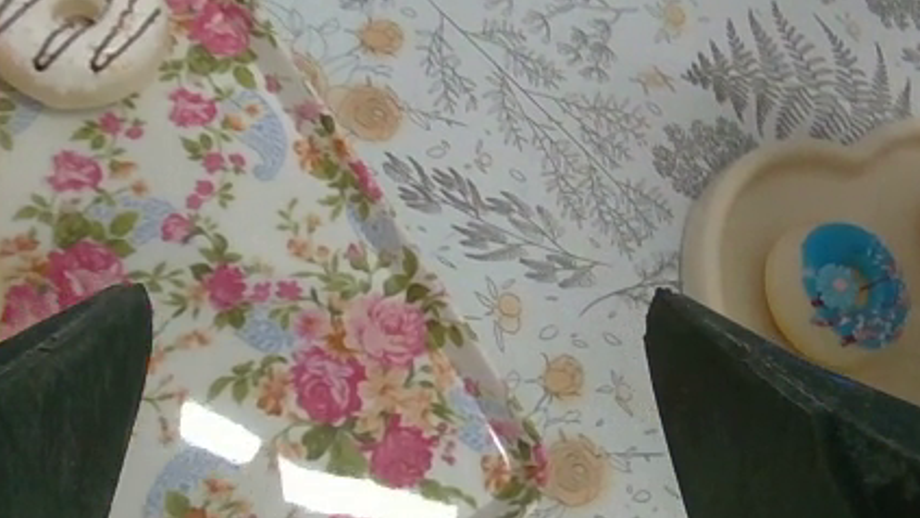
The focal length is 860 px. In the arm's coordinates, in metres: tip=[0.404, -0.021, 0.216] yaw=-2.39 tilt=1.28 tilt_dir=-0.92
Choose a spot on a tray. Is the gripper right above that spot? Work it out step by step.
Tray: at (333, 451)
Going straight down, the gripper lands at: (236, 440)
Offset right in the image ≈ 0.038 m
Offset up in the image ≈ -0.002 m
Image right, in the arm's axes = (cos(yaw), sin(yaw)) = (cos(-2.39), sin(-2.39)) = (-0.731, -0.683)
Image up, in the arm's axes = (-sin(yaw), cos(yaw)) = (0.683, -0.731)
Move = offset right · image right + offset up · image up = 0.038 · (-0.731, -0.683) + (-0.002) · (0.683, -0.731) = (-0.029, -0.024) m
Goal = tip + move = (0.404, -0.021) + (-0.029, -0.024) = (0.375, -0.045) m
Distance to move = √((-0.029)² + (-0.024)²) = 0.038 m
Lined up (within 0.02 m)? 0.038 ≥ 0.02, so no
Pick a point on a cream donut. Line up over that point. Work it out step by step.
Cream donut: at (79, 27)
Going straight down, the gripper lands at: (236, 440)
Offset right in the image ≈ -0.075 m
Offset up in the image ≈ 0.144 m
Image right, in the arm's axes = (cos(yaw), sin(yaw)) = (cos(-2.39), sin(-2.39)) = (-0.731, -0.683)
Image up, in the arm's axes = (-sin(yaw), cos(yaw)) = (0.683, -0.731)
Move = offset right · image right + offset up · image up = -0.075 · (-0.731, -0.683) + 0.144 · (0.683, -0.731) = (0.153, -0.054) m
Goal = tip + move = (0.404, -0.021) + (0.153, -0.054) = (0.557, -0.075) m
Distance to move = √(0.153² + (-0.054)²) = 0.162 m
Already lined up (within 0.02 m)? 0.162 ≥ 0.02, so no
